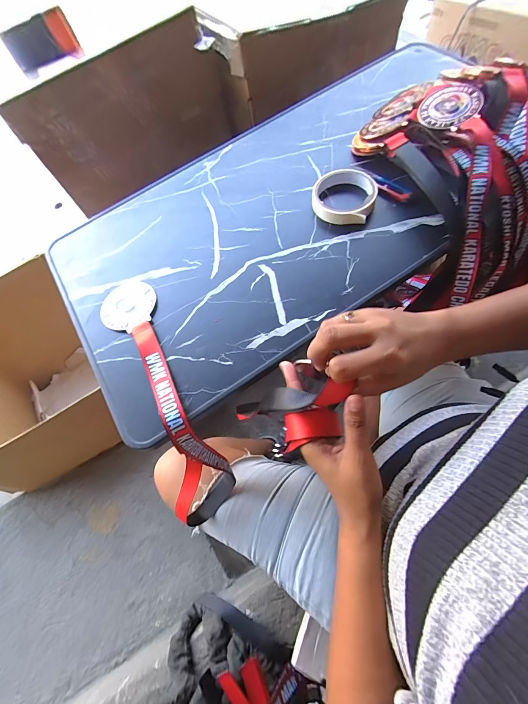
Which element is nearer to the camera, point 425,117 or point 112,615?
point 425,117

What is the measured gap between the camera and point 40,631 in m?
0.697

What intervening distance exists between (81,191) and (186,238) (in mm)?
380

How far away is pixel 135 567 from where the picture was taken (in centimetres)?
72.5

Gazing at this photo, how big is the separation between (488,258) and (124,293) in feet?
1.630

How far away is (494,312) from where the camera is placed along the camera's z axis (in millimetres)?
297

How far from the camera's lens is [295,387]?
12.37 inches

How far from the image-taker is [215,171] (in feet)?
1.707

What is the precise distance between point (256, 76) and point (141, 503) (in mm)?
1052

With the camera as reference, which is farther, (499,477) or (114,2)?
(114,2)

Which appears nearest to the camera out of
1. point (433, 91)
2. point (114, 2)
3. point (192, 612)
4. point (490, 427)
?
point (490, 427)

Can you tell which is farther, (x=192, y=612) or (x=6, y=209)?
(x=6, y=209)

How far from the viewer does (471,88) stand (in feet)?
1.347

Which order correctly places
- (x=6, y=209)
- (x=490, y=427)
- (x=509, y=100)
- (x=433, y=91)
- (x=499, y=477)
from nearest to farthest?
(x=499, y=477)
(x=490, y=427)
(x=509, y=100)
(x=433, y=91)
(x=6, y=209)

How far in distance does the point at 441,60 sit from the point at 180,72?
50.7 cm

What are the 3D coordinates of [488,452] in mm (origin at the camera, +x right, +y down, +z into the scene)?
(164, 73, 226)

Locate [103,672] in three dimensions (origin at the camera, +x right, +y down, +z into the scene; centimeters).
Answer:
(-34.0, 67.8, 65.3)

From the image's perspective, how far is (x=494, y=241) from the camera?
39.3cm

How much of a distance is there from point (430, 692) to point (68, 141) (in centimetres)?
87.0

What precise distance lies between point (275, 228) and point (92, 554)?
2.761 feet

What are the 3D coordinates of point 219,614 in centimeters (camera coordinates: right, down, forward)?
(-7.7, 45.5, 53.6)

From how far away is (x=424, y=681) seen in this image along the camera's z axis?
0.553 ft

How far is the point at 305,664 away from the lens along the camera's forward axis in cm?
48.6
